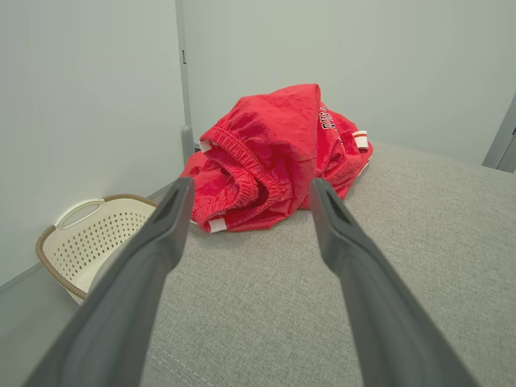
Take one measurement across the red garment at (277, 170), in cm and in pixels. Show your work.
True span ≈ 13.0 cm
Edge pixels: (249, 97), (293, 212)
Span in pixels = √((293 − 249)² + (212 − 97)²) = 123 px
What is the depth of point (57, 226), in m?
0.597
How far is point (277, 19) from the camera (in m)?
0.791
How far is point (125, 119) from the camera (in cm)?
66.6
